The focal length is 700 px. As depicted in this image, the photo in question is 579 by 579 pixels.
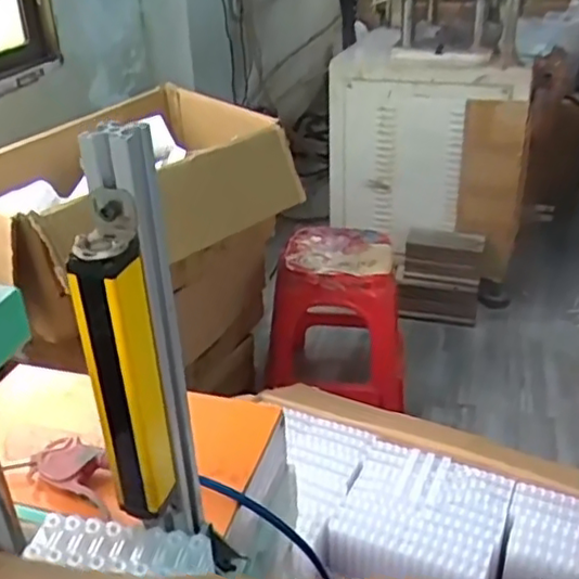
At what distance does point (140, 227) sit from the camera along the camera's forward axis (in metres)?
0.390

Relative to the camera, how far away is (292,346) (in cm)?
181.4

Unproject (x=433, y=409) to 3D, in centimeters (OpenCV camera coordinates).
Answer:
(38.0, 31.8, 186.4)

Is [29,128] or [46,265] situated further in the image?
[29,128]

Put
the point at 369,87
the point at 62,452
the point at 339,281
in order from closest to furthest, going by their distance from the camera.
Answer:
the point at 62,452
the point at 339,281
the point at 369,87

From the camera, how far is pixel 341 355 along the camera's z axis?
2.169 metres

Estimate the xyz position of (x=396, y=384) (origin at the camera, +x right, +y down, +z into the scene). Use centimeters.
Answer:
(27.6, 24.6, 181.7)

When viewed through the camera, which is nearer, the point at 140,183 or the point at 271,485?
the point at 140,183

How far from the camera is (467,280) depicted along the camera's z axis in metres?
2.192

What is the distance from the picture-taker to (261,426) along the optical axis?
2.275ft

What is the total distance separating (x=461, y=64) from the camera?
187.4 centimetres

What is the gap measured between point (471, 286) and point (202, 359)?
0.988m

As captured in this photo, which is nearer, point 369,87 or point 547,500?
point 547,500

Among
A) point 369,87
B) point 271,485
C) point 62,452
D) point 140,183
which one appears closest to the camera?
point 140,183

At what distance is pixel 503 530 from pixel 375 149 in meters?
1.335

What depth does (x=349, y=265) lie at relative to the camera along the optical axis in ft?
5.532

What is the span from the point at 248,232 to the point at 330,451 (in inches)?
22.17

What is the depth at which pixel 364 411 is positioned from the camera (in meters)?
1.298

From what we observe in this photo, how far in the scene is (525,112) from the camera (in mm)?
1878

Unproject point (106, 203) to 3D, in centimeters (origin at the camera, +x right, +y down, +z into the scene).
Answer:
(-10.1, -4.8, 38.2)

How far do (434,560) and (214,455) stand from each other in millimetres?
500

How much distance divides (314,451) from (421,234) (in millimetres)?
1173

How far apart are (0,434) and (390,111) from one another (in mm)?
1607
